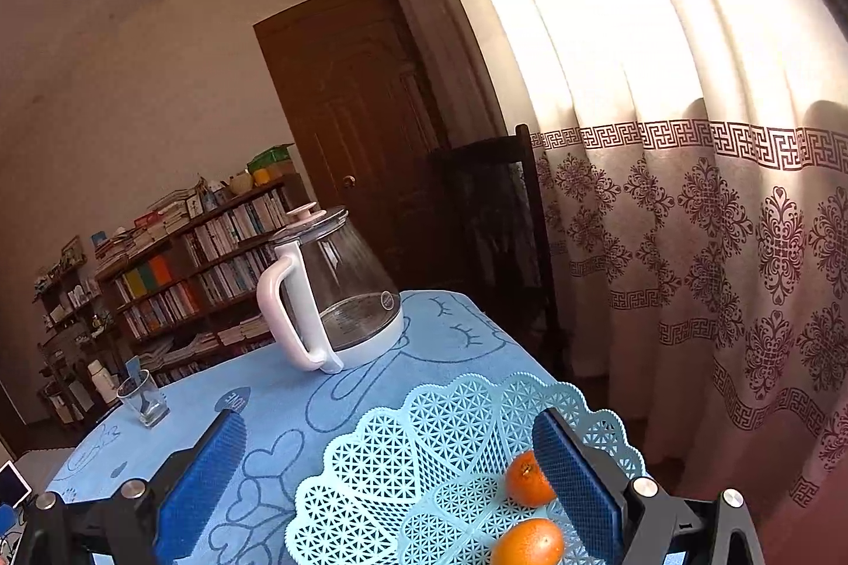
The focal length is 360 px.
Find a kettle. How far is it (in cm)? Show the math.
Pixel: (336, 316)
Edges: (282, 228), (366, 362)
Size in pixels = sqrt((366 - 282)^2 + (362 - 228)^2) = 158 px
Actual size ≈ 19.6 cm
Distance from the camera = focal length * actual size / size in pixels = 360 * 19.6 / 158 = 44.7 cm
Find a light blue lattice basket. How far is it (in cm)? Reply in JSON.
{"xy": [391, 534], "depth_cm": 22.2}
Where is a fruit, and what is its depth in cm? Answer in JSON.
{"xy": [527, 553], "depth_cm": 14.9}
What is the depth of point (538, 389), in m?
0.240
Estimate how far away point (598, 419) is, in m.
0.193
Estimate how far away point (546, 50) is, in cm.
70.5
